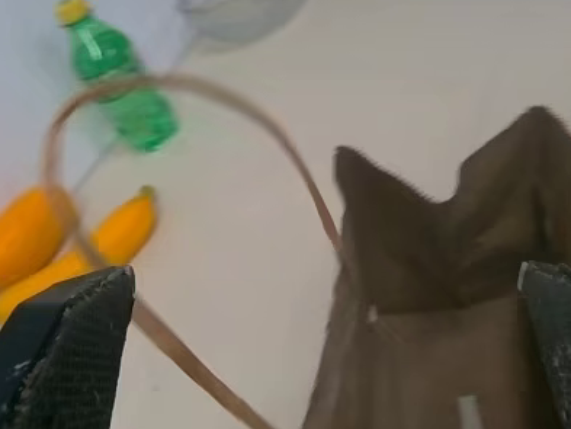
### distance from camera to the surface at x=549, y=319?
About 9.2 cm

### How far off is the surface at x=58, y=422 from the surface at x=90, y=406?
About 1.0 cm

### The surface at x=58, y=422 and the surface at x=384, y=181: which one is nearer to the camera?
The surface at x=58, y=422

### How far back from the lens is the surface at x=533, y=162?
About 23.1 cm

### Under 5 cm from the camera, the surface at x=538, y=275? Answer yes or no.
No

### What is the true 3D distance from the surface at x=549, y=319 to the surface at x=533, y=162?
About 15.5 cm

